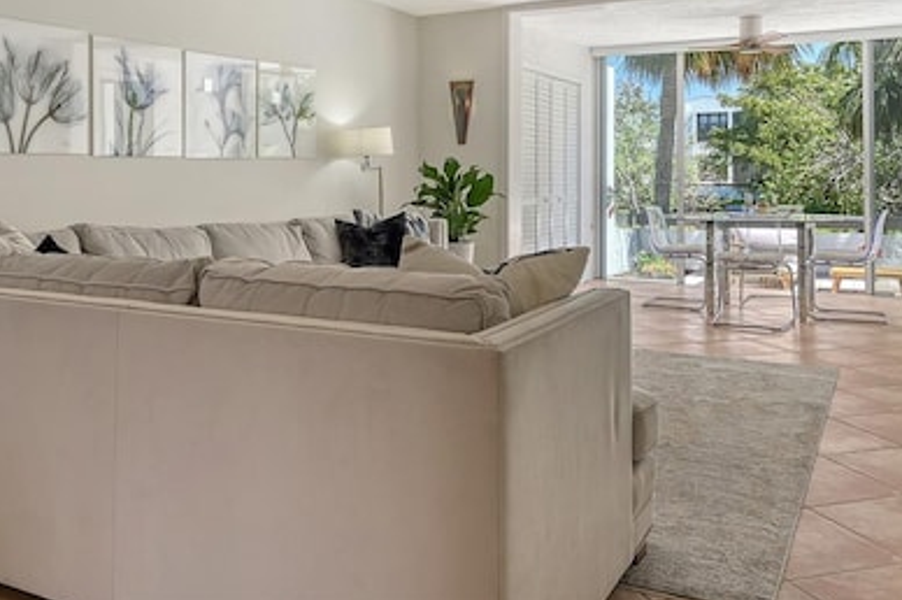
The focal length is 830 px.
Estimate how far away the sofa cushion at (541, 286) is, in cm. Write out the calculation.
Endpoints: (502, 284), (590, 251)
Physical span ≈ 21.5 cm
Span in the image = √((590 - 502)² + (284 - 251)²) = 94 px
Distance = focal length × physical span / span in the image = 830 × 21.5 / 94 = 189.8 cm
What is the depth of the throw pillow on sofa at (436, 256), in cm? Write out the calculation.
Endpoints: (399, 263), (484, 272)
Physical span ≈ 19.9 cm
Span in the image = √((484 - 399)² + (272 - 263)²) = 85 px
Distance = focal length × physical span / span in the image = 830 × 19.9 / 85 = 194.3 cm
